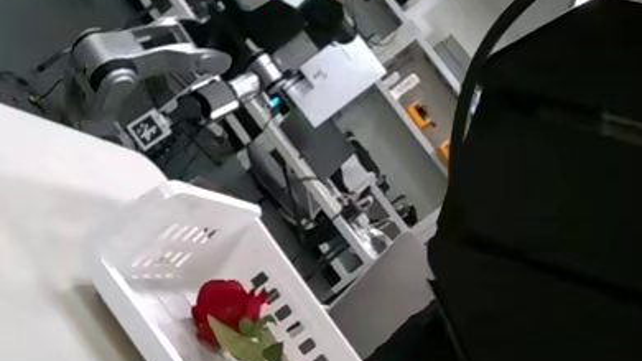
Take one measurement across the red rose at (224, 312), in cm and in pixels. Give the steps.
True span ~ 7.0 cm
Endpoints: (208, 344), (240, 284)
Span in pixels = sqrt((240 - 208)**2 + (344 - 284)**2) = 68 px
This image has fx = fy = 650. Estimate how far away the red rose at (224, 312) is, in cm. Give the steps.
Depth = focal length * true span / span in pixels = 650 * 7.0 / 68 = 66.9 cm
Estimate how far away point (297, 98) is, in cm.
291.8
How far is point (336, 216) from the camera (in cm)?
277.3
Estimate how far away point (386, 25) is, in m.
5.915
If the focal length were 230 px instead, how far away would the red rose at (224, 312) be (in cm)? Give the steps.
Depth = focal length * true span / span in pixels = 230 * 7.0 / 68 = 23.7 cm
